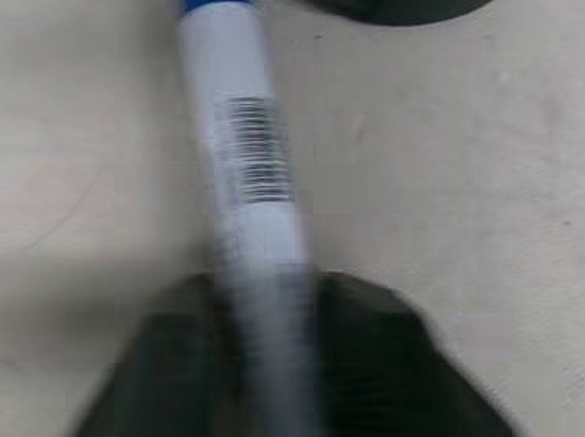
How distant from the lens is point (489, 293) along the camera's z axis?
110 millimetres

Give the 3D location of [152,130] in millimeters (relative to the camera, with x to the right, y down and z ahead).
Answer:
(-26, -16, 111)

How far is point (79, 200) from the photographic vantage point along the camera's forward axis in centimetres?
10.5

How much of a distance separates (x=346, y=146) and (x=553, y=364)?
0.05 metres

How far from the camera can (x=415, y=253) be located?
0.362ft

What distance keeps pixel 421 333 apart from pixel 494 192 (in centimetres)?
4.8

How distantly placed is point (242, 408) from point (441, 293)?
0.04m

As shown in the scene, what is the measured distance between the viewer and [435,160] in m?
0.12

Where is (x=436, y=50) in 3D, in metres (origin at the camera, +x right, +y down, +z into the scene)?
(0.028, -0.033, 0.126)

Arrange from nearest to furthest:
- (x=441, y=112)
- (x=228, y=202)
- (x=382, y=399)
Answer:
(x=382, y=399)
(x=228, y=202)
(x=441, y=112)

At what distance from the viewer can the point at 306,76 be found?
0.391ft

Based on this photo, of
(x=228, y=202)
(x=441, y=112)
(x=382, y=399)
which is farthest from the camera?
(x=441, y=112)

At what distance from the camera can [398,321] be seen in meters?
0.08

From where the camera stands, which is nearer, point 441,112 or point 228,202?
point 228,202

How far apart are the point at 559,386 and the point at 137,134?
0.278ft

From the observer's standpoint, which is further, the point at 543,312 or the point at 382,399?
the point at 543,312

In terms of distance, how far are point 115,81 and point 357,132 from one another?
0.05 metres

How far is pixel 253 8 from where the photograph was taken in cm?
11.5

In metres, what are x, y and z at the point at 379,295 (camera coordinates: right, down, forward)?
(0.012, 0.011, 0.086)

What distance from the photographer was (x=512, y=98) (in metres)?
0.12

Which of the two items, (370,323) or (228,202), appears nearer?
(370,323)

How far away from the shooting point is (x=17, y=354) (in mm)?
95

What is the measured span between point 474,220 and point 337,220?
0.081 ft
